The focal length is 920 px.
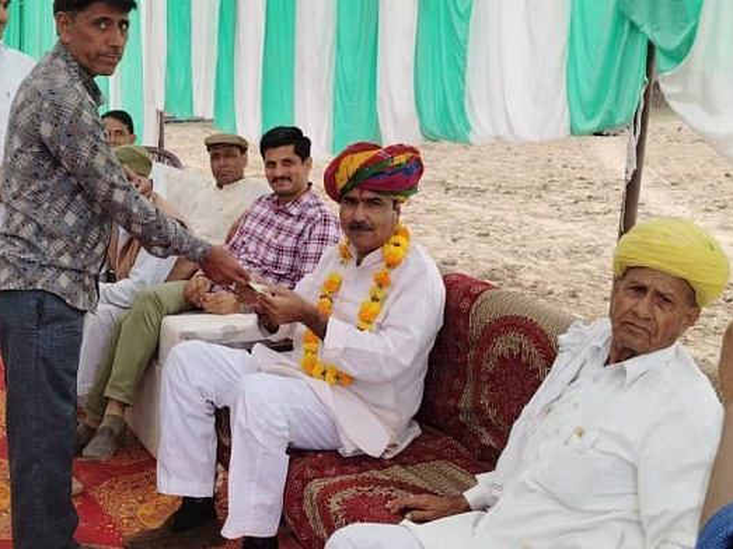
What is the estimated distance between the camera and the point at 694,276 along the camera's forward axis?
195cm

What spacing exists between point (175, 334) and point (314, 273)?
27.6 inches

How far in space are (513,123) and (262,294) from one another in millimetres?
1161

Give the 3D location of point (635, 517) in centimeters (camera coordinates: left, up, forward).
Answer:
(-53, -48, 186)

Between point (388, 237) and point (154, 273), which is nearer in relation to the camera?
point (388, 237)

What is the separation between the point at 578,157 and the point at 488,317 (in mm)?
10684

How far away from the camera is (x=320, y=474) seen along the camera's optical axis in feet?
8.65

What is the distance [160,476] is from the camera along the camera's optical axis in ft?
9.65

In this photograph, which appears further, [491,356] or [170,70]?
[170,70]

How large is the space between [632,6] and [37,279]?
1.90 m

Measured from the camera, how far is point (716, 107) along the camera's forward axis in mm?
2549

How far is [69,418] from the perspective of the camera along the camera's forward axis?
2.51 meters

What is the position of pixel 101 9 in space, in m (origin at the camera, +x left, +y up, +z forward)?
(0.66, 0.66, 2.25)

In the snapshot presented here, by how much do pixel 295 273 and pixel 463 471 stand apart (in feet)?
4.73

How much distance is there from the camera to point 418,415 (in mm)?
3095

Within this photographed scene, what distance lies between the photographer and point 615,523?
188 centimetres

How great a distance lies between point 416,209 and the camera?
1076 centimetres

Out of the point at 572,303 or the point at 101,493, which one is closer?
the point at 101,493

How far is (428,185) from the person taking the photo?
12098mm

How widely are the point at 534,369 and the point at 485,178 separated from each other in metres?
10.0

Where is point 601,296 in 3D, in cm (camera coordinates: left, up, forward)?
(-194, -18, 771)

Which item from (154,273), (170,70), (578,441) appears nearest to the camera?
(578,441)

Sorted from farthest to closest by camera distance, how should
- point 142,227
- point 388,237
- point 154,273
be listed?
point 154,273, point 388,237, point 142,227
